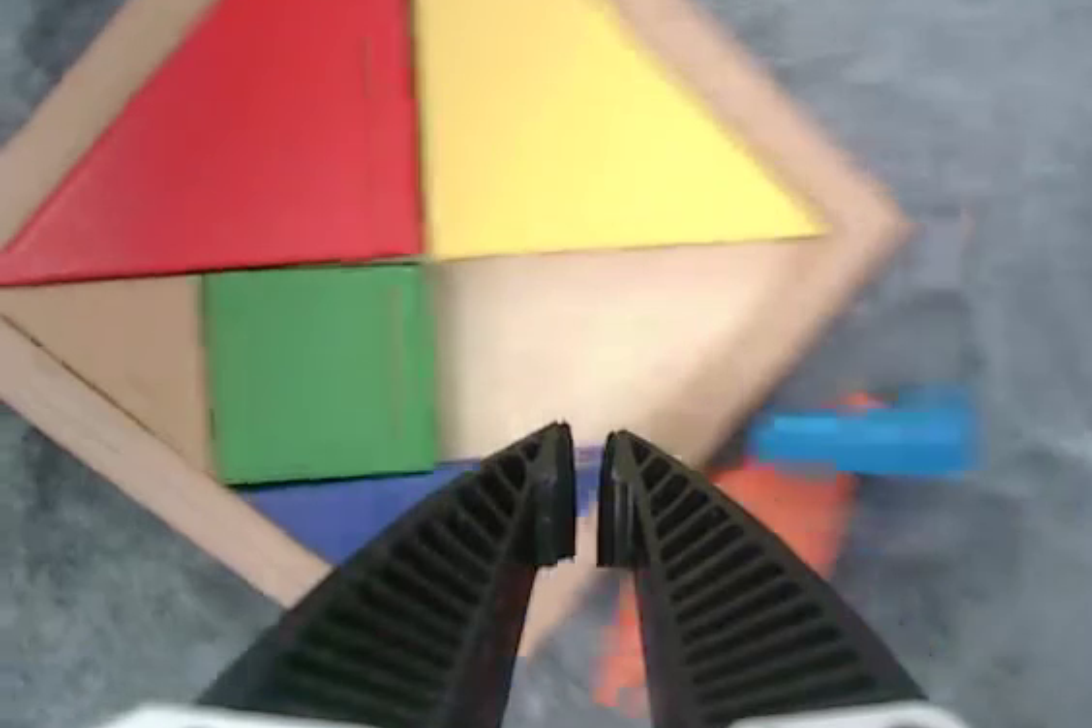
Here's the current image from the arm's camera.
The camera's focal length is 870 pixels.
Edge to edge, the green square spans 0.04 m.
The range from the camera to the yellow triangle at (562, 140) is 0.15 m.
